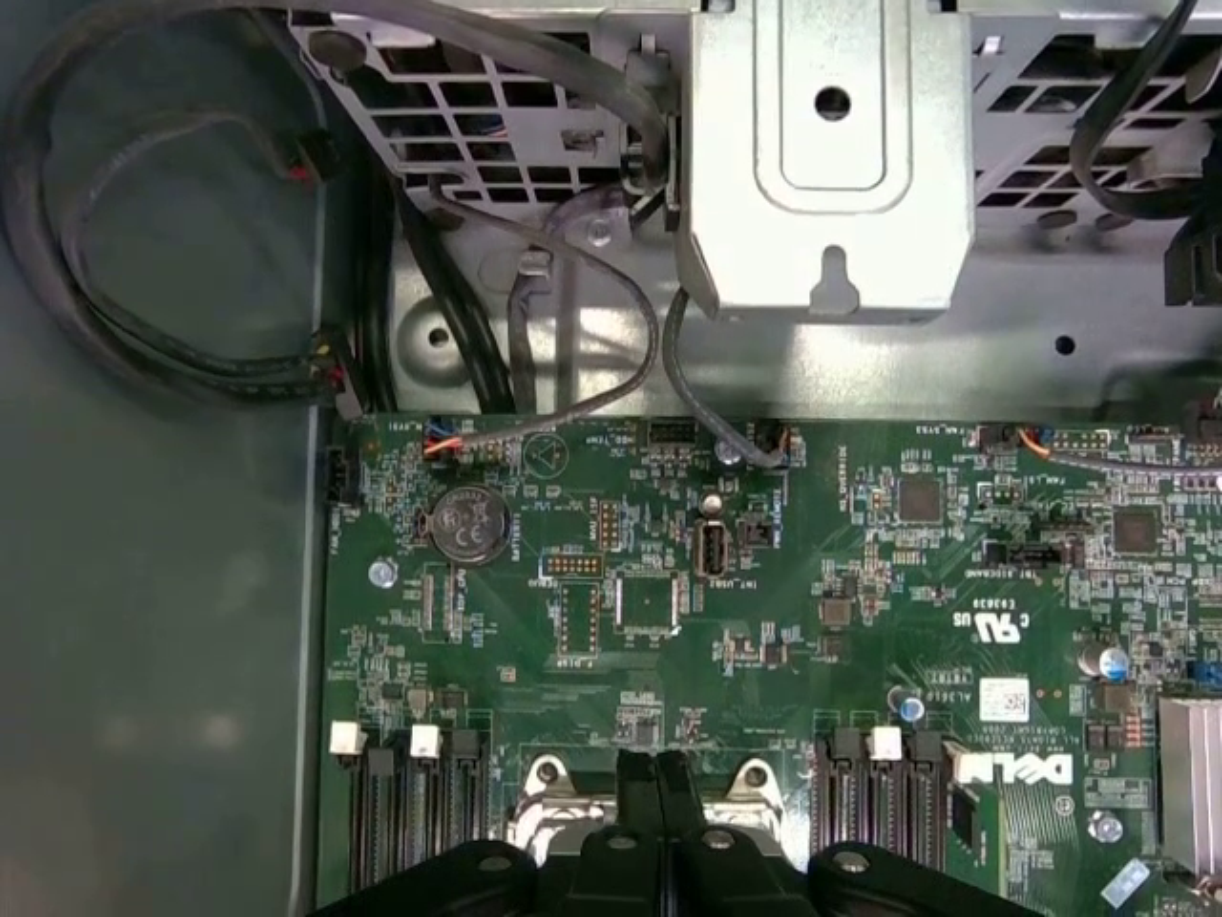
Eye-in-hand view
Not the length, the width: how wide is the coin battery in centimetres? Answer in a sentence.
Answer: The coin battery has a width of 2.2 cm.
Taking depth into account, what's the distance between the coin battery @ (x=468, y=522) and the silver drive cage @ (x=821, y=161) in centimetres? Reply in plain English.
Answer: Straight-line distance, the coin battery to the silver drive cage: 12.4 cm.
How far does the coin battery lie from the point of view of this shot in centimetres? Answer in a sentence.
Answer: The distance from the camera to the coin battery comes out to 20.2 cm.
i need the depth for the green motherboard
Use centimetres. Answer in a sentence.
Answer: From the viewpoint of this photo, the green motherboard is 20.4 cm away.
